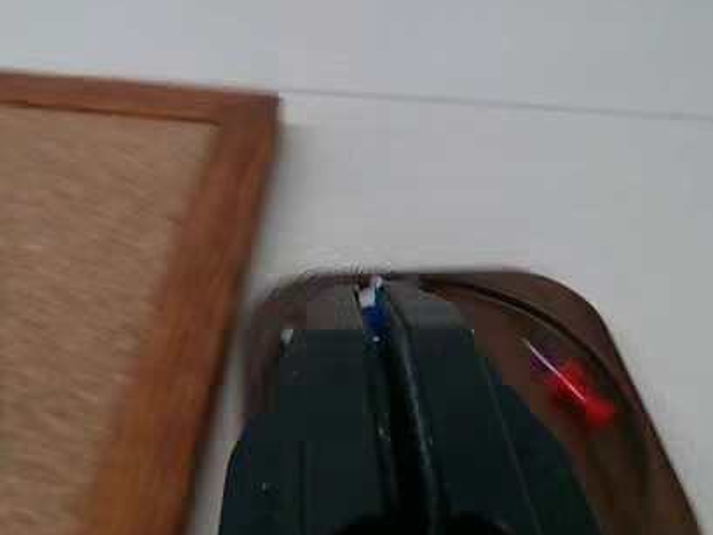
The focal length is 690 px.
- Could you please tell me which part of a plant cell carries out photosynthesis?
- Photosynthesis takes place in the chloroplasts.
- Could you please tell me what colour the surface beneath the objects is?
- The surface is white or very light grey.
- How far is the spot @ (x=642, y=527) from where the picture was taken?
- The spot @ (x=642, y=527) sits about 14.1 centimeters away.
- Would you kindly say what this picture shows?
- It shows a dark gripper reaching over a brown container with a red pushpin in it, beside a wood-framed cork board.
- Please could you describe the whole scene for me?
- A dark gripper extends over a brown, rounded container, holding something small and blue near its tip, while a red pushpin lies to the right. On the left is part of a cork board with a wooden frame. Everything rests against a plain, pale background, and the image is somewhat blurry.
